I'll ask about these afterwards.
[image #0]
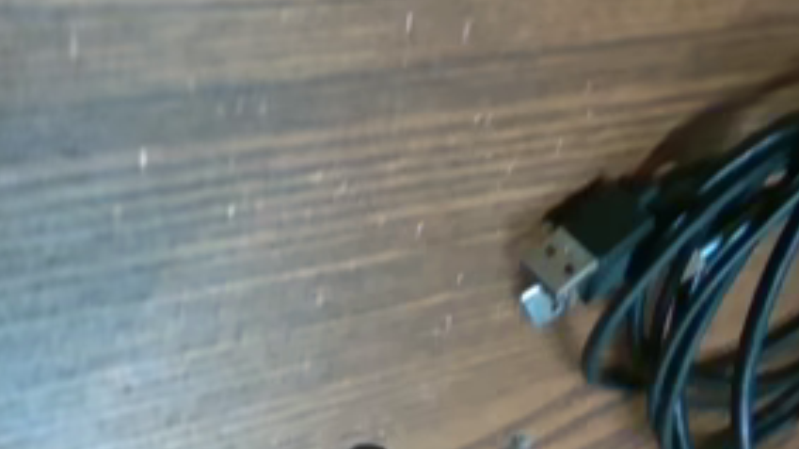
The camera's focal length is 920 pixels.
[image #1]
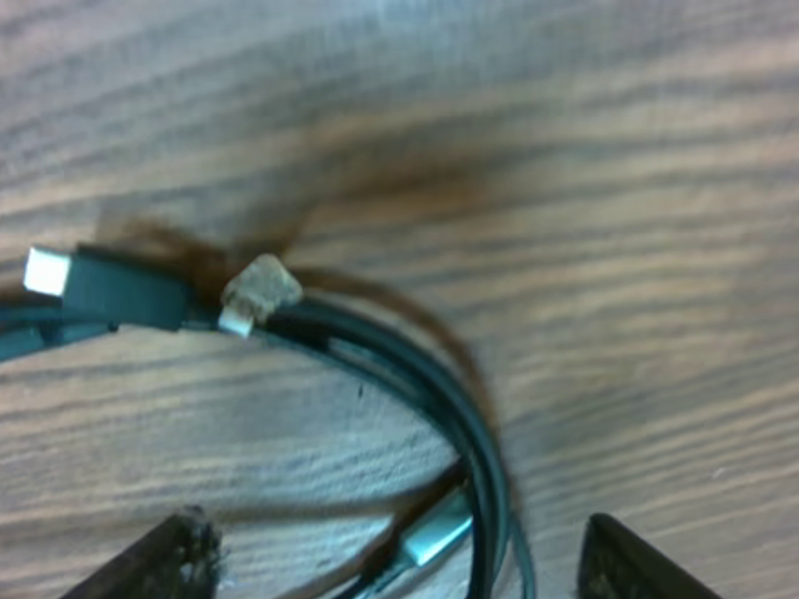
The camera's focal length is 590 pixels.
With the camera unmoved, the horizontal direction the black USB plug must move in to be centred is right.
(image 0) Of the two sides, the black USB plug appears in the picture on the right.
